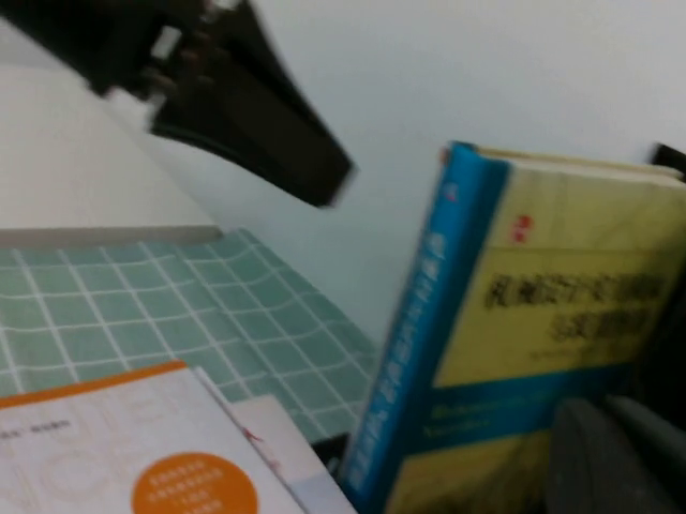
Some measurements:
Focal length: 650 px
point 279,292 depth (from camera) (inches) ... 25.6
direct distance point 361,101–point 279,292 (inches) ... 8.0
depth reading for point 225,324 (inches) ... 22.8
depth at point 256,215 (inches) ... 29.3
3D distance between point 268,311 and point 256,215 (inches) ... 6.4
